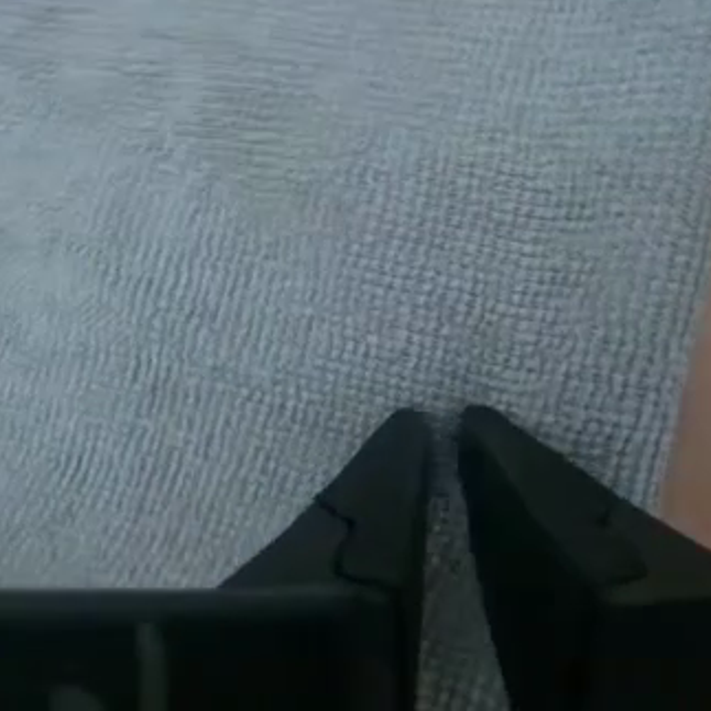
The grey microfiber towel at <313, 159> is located 5 centimeters from the end effector's fingertips.
